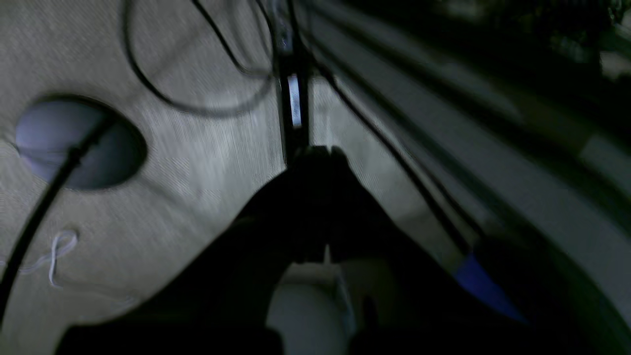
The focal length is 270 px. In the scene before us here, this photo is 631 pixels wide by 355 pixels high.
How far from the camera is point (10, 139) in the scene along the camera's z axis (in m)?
0.37
